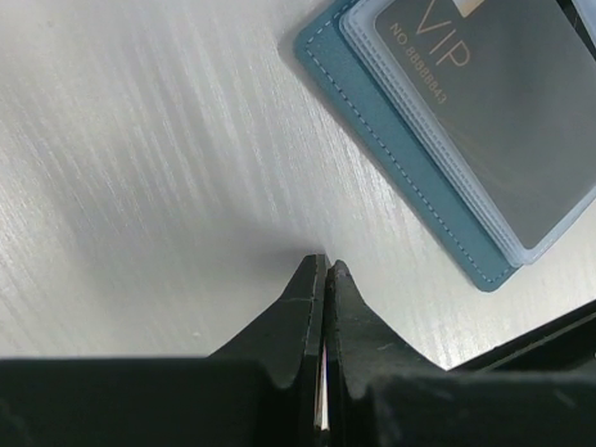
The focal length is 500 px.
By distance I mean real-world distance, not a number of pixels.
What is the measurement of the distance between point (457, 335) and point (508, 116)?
0.250 feet

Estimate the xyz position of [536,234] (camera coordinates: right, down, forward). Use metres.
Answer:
(0.074, 0.003, 0.153)

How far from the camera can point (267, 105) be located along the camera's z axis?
13.5cm

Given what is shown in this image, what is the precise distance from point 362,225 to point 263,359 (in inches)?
3.14

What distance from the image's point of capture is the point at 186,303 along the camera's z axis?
14.6 cm

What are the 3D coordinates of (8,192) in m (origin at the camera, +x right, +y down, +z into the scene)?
(-0.072, -0.008, 0.128)

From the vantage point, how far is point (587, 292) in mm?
179

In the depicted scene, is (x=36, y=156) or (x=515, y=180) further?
(x=515, y=180)

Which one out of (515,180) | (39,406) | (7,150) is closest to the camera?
(39,406)

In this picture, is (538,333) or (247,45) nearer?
(247,45)

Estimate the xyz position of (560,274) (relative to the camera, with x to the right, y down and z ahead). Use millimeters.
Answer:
(93, 18, 174)

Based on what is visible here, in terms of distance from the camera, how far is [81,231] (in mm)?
134

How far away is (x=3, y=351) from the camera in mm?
138

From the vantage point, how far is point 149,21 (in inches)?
4.85

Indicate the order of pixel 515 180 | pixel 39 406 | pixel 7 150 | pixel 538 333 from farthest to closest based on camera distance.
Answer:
pixel 538 333 → pixel 515 180 → pixel 7 150 → pixel 39 406

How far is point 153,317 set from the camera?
145 millimetres

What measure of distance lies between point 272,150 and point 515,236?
79 mm

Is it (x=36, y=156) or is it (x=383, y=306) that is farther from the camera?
(x=383, y=306)

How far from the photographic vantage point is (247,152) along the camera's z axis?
0.138m

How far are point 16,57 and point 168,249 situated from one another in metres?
0.060

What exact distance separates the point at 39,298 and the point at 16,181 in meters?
0.032

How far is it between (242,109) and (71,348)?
0.081m

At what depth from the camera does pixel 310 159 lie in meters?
0.142
